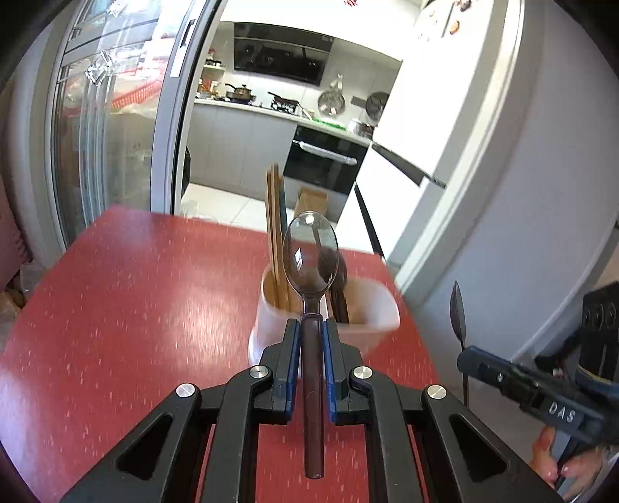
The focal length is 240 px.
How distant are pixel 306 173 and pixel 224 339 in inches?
69.51

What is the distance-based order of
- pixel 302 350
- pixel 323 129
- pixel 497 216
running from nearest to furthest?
pixel 302 350 < pixel 497 216 < pixel 323 129

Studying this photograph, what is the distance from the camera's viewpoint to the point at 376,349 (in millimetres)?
386

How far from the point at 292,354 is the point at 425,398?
0.179ft

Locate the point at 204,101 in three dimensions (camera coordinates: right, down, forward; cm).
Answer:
(-88.6, -133.7, 147.9)

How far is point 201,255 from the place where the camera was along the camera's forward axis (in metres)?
0.437

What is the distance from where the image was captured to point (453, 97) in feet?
1.451

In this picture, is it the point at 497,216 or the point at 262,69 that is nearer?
the point at 497,216

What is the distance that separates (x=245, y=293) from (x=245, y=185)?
176.8 centimetres

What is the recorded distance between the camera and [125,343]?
0.791ft

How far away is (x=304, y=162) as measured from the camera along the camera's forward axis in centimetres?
180.3

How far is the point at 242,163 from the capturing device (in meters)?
1.821

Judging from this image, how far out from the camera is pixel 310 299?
13.0cm

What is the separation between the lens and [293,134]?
1.669 metres

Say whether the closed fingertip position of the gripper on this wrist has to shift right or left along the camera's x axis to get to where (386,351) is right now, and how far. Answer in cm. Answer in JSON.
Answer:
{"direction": "right", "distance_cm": 13.1}

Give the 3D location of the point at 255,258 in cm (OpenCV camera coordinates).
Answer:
(-11.6, -1.1, 48.3)

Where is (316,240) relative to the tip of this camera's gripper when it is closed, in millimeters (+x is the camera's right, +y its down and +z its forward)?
(3, -48, 4)

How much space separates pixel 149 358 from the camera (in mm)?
243

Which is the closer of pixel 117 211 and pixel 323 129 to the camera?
pixel 117 211

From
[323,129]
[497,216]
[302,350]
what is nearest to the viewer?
[302,350]

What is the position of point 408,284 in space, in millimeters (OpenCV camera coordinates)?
(235, 49, 546)

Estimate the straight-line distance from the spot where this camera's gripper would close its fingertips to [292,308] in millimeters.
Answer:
151

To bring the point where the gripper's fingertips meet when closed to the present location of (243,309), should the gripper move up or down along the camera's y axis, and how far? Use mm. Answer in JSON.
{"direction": "down", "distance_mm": 38}

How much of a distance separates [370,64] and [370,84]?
0.216 metres

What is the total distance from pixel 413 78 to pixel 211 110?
1555 millimetres

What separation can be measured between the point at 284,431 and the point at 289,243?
23.5 cm

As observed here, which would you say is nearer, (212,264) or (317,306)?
(317,306)
